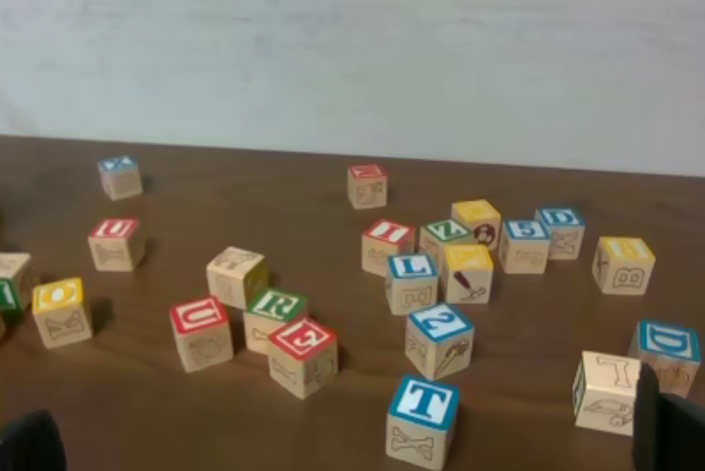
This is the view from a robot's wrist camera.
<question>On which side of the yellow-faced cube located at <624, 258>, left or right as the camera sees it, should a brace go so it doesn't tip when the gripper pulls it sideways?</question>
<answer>Left</answer>
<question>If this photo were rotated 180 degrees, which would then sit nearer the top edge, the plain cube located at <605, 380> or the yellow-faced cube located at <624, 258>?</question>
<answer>The plain cube</answer>
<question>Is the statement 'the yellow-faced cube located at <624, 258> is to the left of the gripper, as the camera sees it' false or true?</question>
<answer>False</answer>
